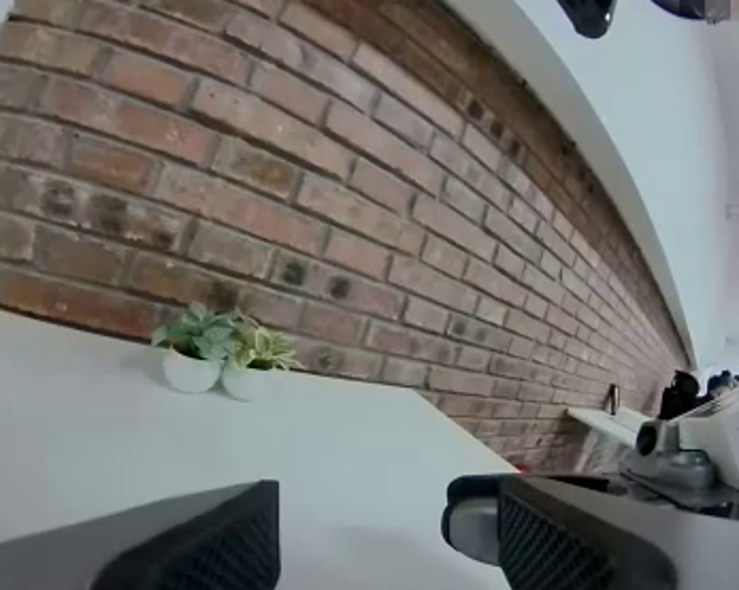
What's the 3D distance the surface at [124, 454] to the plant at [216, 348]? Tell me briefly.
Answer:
131 millimetres or so.
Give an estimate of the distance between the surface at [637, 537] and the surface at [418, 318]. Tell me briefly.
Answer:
Around 563 millimetres, point to point.
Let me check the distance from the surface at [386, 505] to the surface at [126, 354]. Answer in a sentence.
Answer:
The distance is about 336 millimetres.
